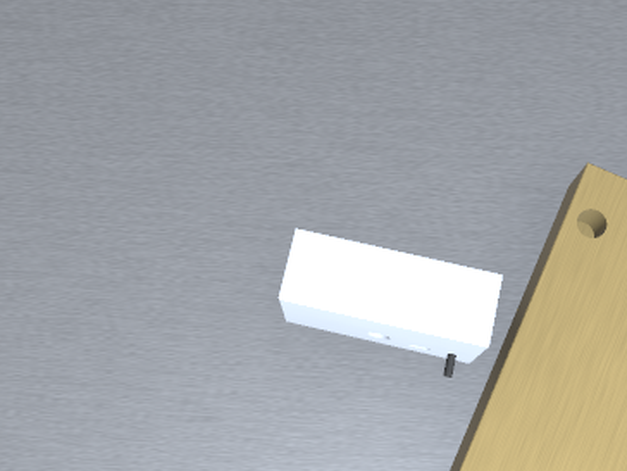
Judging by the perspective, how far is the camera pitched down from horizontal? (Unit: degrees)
75
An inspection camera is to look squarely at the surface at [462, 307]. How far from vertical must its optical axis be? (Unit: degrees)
0
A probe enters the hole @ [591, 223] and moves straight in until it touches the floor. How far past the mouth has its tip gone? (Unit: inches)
0.9
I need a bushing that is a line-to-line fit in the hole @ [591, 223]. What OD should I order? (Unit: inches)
0.6
